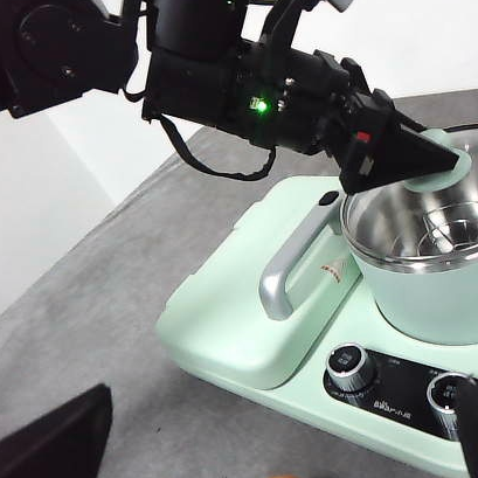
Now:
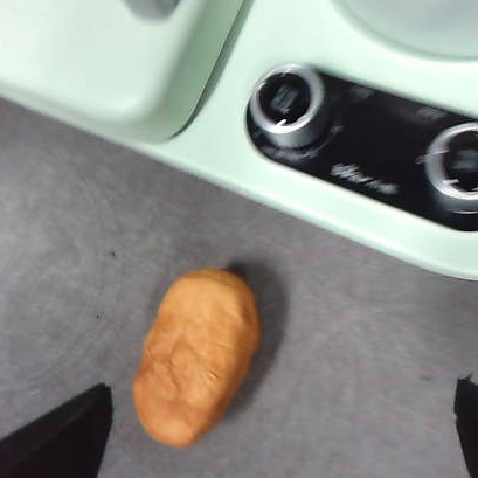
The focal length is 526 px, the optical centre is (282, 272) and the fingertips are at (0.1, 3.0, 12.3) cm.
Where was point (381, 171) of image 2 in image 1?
[402, 404]
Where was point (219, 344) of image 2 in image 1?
out of view
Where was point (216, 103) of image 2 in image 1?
[308, 368]
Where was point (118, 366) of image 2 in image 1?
out of view
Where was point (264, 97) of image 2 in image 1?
[333, 359]
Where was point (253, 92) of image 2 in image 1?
[328, 357]
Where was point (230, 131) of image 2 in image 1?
[314, 383]
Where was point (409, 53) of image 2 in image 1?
[422, 342]
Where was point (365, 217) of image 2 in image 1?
[392, 433]
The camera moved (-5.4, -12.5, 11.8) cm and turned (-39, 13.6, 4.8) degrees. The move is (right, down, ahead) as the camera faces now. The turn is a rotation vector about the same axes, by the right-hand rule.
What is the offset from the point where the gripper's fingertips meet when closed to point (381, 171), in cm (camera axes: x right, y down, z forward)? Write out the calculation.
In image 1: (402, 404)
Lens distortion: small
Without the rotation = (402, 404) rotated by (39, -13.6, -4.8) degrees = (269, 22)
Disparity in y = 22 - 171 = -149 px
Pixels from centre = 22 - 272 = -250 px
Depth = (focal length * move down - pixels from centre * move ahead) / disparity = (526 * (-12.5) - (-250) * 11.8) / (-149) = (-6575 - (-2950)) / (-149) = -3625 / (-149) = 24.3 cm
Right of the camera = (x - centre x) * depth / focal length = (381 - 282) * 24.3 / 526 = 4.6 cm
Down from the camera = (y - centre y) * depth / focal length = (171 - 272) * 24.3 / 526 = -4.7 cm
From the fingertips = (right, down, depth) - fingertips = (4.6, -4.7, 24.3) - (0.1, 3.0, 12.3) = (4.5, -7.7, 12.0) cm
Is that point where the fingertips would close? no
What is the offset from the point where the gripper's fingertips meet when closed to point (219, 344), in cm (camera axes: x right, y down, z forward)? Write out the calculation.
In image 1: out of view, so can't triangulate
Estimated depth: about 26.3 cm
Right of the camera = (x - centre x) * depth / focal length = (219 - 282) * 26.3 / 526 = -3.2 cm
Down from the camera = (y - centre y) * depth / focal length = (344 - 272) * 26.3 / 526 = 3.6 cm
From the fingertips = (right, down, depth) - fingertips = (-3.2, 3.6, 26.3) - (0.1, 3.0, 12.3) = (-3.3, 0.6, 14.0) cm
Is that point where the fingertips would close? no
